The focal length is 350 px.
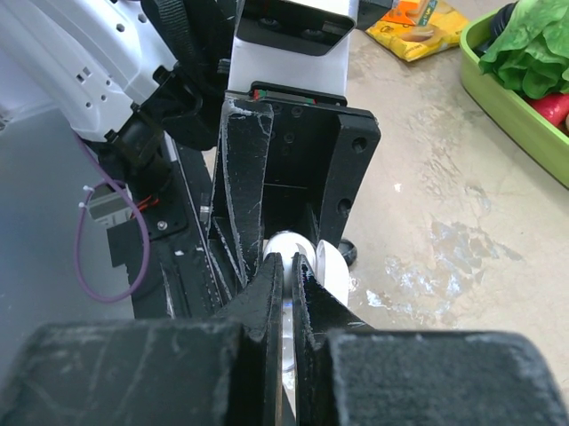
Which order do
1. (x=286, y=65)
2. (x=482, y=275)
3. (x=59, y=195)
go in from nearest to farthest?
(x=286, y=65) → (x=482, y=275) → (x=59, y=195)

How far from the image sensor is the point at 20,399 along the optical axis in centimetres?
2.9

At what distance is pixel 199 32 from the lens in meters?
0.201

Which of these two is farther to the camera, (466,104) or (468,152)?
(466,104)

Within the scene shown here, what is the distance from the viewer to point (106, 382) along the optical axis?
0.099ft

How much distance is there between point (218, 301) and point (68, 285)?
0.215m

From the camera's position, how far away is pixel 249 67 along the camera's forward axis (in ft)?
0.532

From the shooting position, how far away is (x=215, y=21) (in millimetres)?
196

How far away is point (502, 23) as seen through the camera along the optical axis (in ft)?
1.680

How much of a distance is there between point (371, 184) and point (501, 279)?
210mm

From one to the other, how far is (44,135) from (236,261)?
0.626 metres

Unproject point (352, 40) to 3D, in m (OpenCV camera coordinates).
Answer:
(0.118, -0.344, 0.671)

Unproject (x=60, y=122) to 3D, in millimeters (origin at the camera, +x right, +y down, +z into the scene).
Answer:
(-420, -174, 630)

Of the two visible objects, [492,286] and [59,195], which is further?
[59,195]

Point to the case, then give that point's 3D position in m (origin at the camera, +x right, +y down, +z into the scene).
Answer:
(289, 241), at (-0.001, 0.011, 0.162)

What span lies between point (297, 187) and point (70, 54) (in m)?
0.293

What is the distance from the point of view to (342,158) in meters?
0.167

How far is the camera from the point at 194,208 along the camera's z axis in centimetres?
52.1
